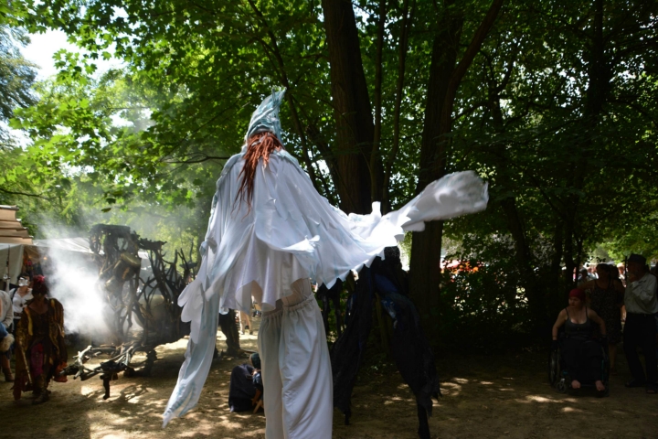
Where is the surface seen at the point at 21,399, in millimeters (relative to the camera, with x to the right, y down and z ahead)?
(-4228, 2469, 7730)

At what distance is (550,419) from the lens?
583 cm

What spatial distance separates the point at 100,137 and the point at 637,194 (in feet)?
30.4

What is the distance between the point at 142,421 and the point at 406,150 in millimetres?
6394

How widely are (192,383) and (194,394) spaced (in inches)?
2.5

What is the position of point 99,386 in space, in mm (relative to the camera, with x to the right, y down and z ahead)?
(-3398, 2466, 8312)

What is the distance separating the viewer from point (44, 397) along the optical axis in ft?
24.8

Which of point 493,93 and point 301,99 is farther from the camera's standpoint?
point 493,93

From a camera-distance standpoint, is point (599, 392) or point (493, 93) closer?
point (599, 392)

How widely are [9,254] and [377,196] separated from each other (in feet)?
27.0

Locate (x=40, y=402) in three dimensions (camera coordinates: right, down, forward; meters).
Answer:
(-3.82, 2.43, 7.45)

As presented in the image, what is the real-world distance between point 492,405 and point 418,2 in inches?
219

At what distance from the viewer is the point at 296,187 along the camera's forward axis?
3291 millimetres

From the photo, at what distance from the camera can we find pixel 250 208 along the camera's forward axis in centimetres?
320

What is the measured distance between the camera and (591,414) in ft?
19.8

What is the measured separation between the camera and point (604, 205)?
9.81m

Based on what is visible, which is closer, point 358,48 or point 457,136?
point 457,136

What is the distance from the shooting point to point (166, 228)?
3238 centimetres

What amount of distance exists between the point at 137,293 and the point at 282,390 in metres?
8.00

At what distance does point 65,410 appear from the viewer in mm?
7020

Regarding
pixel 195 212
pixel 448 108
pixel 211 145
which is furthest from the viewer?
pixel 195 212

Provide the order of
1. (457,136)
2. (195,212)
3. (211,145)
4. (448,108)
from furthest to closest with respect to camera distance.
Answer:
(195,212) > (211,145) > (448,108) > (457,136)

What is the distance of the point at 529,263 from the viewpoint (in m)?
9.77
